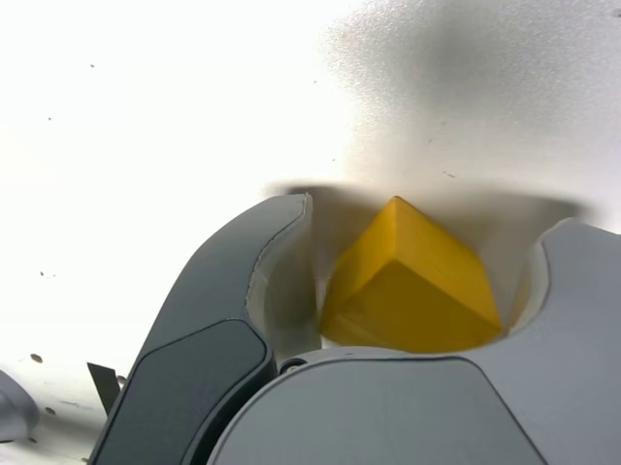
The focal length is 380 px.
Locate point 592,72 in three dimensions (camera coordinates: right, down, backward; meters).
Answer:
(0.080, -0.045, -0.105)

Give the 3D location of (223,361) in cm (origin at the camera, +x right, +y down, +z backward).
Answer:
(-1.5, 2.3, -6.8)

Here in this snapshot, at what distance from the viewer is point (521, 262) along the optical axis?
0.140 m

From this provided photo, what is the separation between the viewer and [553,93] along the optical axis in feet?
0.359

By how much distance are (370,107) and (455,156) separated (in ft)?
0.107

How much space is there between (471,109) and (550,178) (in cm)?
3.6

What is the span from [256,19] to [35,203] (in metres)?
0.139

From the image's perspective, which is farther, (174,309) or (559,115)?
(559,115)

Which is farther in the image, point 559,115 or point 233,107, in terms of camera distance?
point 233,107

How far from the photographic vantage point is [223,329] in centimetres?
7.3

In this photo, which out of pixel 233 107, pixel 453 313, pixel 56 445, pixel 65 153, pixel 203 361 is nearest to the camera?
pixel 203 361

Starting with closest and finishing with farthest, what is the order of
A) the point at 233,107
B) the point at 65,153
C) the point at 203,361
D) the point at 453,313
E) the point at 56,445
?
the point at 203,361 → the point at 453,313 → the point at 233,107 → the point at 65,153 → the point at 56,445

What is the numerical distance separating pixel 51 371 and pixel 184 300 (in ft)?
0.809

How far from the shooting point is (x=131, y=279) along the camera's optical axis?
7.53 inches

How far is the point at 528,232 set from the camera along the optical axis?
0.133m

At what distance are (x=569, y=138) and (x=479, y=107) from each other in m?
0.029

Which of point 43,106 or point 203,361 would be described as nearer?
point 203,361

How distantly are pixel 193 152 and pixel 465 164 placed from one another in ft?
0.324

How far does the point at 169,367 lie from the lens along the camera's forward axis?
0.068 meters

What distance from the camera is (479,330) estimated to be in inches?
4.38

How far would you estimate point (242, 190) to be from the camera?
0.150m

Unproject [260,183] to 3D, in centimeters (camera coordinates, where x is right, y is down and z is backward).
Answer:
(-1.8, -1.9, -14.6)

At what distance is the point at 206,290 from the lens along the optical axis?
83 mm
